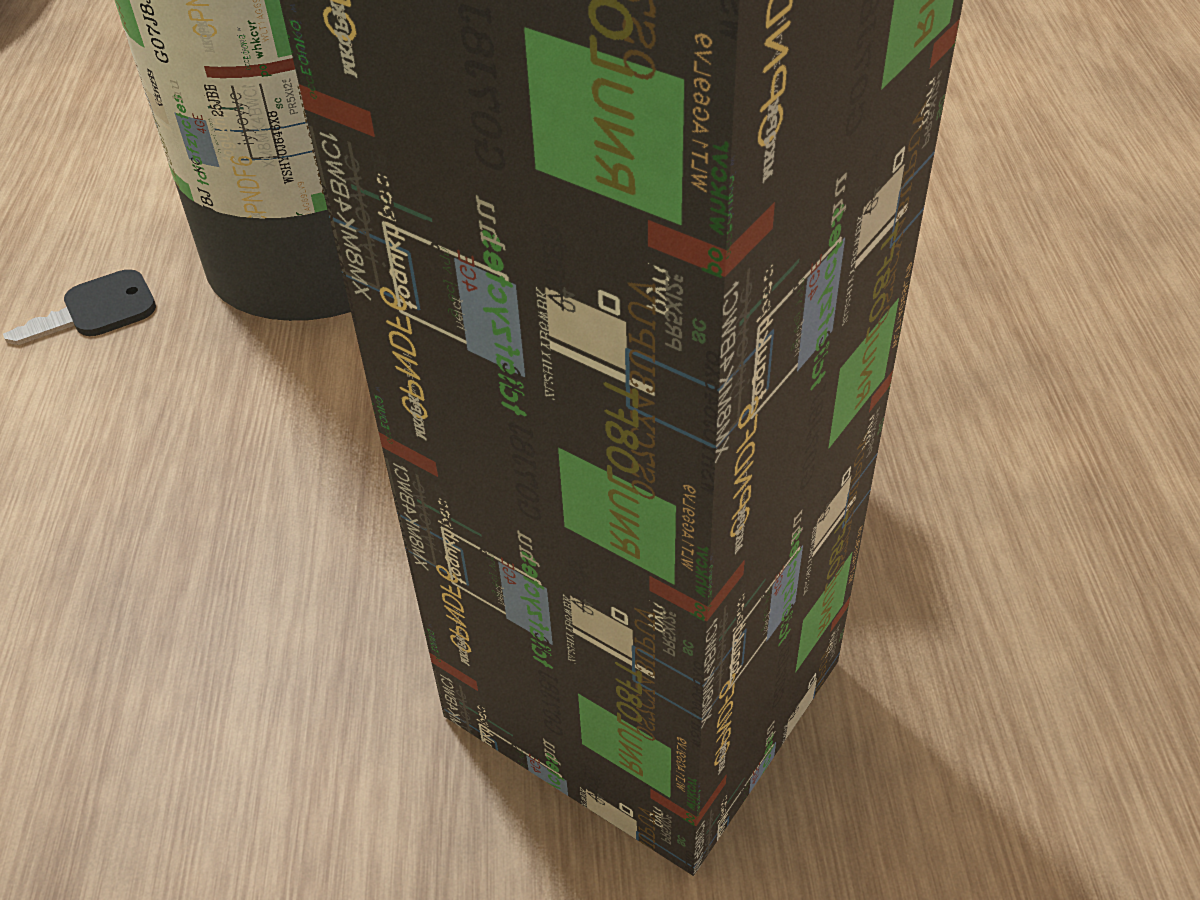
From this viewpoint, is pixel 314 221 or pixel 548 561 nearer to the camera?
pixel 548 561

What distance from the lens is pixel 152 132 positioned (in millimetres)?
480

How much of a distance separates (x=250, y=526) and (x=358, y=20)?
0.678ft

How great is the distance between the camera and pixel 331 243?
382 mm

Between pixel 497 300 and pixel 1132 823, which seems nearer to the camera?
pixel 497 300

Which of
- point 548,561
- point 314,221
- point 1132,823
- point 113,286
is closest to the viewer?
point 548,561

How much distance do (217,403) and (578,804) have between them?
0.172m

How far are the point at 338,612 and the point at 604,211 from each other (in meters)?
0.192

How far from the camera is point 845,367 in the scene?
20.7 cm

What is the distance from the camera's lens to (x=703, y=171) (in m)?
0.141

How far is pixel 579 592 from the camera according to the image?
219 mm

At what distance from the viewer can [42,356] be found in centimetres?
39.2

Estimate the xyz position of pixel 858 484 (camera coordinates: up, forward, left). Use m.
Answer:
(-0.007, 0.247, -0.051)

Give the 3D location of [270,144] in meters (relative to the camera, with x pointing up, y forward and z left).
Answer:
(0.086, 0.353, 0.093)

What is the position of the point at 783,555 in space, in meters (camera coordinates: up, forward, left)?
(-0.019, 0.222, -0.033)

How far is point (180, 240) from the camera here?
43.1 centimetres

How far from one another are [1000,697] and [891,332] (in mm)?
118

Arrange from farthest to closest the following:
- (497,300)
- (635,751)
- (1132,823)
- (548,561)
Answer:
(1132,823), (635,751), (548,561), (497,300)

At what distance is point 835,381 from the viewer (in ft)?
0.673

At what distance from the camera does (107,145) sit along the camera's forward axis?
0.474 metres

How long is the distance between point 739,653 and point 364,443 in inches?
6.68

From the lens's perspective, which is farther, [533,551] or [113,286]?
[113,286]

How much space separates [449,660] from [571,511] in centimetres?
8.3
